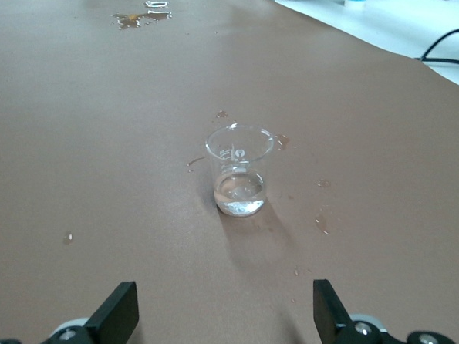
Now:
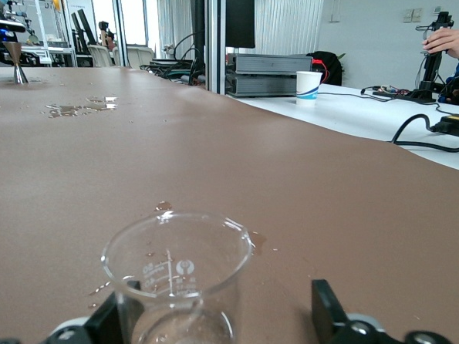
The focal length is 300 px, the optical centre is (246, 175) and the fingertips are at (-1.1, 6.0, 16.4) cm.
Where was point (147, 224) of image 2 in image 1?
[222, 130]
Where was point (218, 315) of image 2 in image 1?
[255, 175]
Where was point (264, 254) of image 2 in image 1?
[287, 149]
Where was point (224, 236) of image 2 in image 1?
[260, 138]
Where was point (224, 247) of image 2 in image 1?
[259, 143]
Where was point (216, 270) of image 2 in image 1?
[255, 155]
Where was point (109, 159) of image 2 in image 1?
[178, 74]
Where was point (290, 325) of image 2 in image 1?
[294, 187]
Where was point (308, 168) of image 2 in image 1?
[334, 85]
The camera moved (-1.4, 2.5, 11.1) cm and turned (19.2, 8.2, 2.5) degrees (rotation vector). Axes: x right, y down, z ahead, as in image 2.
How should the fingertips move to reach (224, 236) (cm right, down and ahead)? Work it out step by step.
In image 1: (260, 138)
Lens distortion: small
Without the rotation = (260, 138) rotated by (-19.2, -8.2, -2.5) degrees = (217, 240)
Disparity in x = 217 - 224 = -7 px, too small to triangulate
Depth ≈ 21.7 cm
Right of the camera = (x - centre x) * depth / focal length = (224 - 246) * 21.7 / 300 = -1.6 cm
Down from the camera = (y - centre y) * depth / focal length = (236 - 175) * 21.7 / 300 = 4.4 cm
Offset = (right, down, depth) - fingertips = (-1.6, 4.4, 21.7) - (-1.1, 6.0, 16.4) = (-0.5, -1.6, 5.3) cm
Between the fingers? no
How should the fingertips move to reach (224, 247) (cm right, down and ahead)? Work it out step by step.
In image 1: (259, 143)
Lens distortion: small
Without the rotation = (259, 143) rotated by (-19.2, -8.2, -2.5) degrees = (216, 246)
Disparity in x = 216 - 224 = -8 px, too small to triangulate
Depth ≈ 20.5 cm
Right of the camera = (x - centre x) * depth / focal length = (224 - 246) * 20.5 / 300 = -1.5 cm
Down from the camera = (y - centre y) * depth / focal length = (247 - 175) * 20.5 / 300 = 4.9 cm
Offset = (right, down, depth) - fingertips = (-1.5, 4.9, 20.5) - (-1.1, 6.0, 16.4) = (-0.4, -1.1, 4.1) cm
Between the fingers? no
